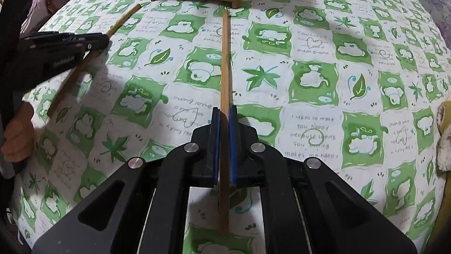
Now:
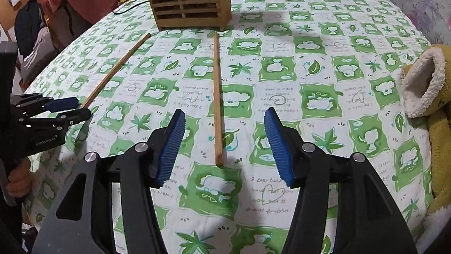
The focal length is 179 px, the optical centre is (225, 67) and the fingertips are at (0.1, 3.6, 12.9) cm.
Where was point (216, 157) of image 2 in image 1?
[221, 220]
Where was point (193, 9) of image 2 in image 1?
out of view
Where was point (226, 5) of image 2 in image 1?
out of view
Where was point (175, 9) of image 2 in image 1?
out of view
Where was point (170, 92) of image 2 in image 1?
[155, 105]
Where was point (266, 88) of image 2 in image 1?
[298, 116]
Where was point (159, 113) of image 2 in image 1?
[139, 137]
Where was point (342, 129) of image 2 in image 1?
[380, 182]
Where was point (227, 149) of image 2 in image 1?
[235, 210]
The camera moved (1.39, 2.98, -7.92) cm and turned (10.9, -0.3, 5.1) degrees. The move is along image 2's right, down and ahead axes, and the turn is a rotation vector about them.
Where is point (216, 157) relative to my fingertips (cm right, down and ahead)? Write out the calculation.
Match in image 1: (221, 220)
Lens distortion: too large to triangulate
Estimated depth: about 13.8 cm
Right of the camera: about -0.7 cm
Down from the camera: about 7.6 cm
Offset = (right, down, depth) - fingertips = (-0.7, 7.6, 13.8) - (0.1, 3.6, 12.9) = (-0.8, 4.0, 0.9) cm
Between the fingers? no
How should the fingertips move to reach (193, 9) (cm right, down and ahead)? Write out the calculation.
Match in image 1: out of view, so can't triangulate
Estimated depth: about 29.4 cm
Right of the camera: about -5.4 cm
Down from the camera: about -10.0 cm
Offset = (right, down, depth) - fingertips = (-5.4, -10.0, 29.4) - (0.1, 3.6, 12.9) = (-5.5, -13.6, 16.5) cm
Between the fingers? no
